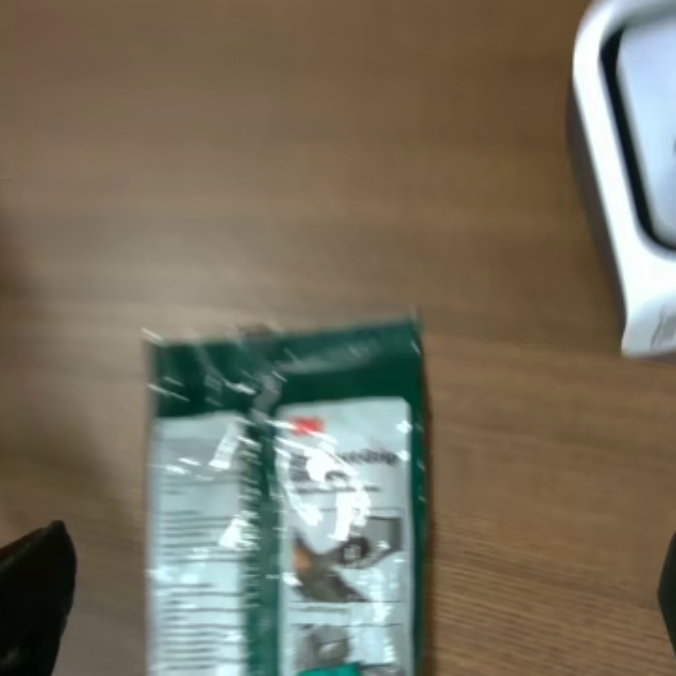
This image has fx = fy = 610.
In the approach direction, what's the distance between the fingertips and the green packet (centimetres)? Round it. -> about 15 centimeters
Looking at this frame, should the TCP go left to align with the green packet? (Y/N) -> Y
